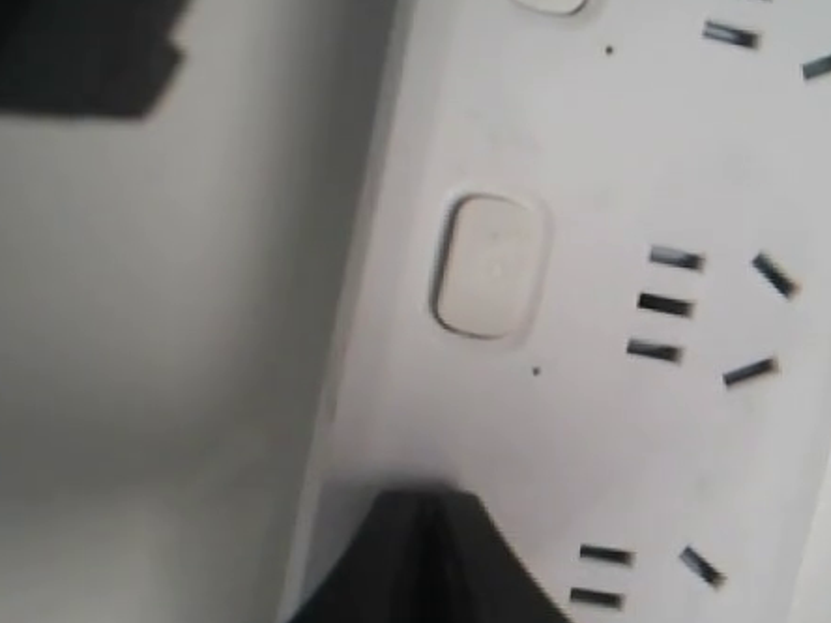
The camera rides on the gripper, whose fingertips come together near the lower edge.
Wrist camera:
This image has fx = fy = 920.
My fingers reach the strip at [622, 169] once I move 1.0 in to the right, 2.1 in up and 0.5 in forward.
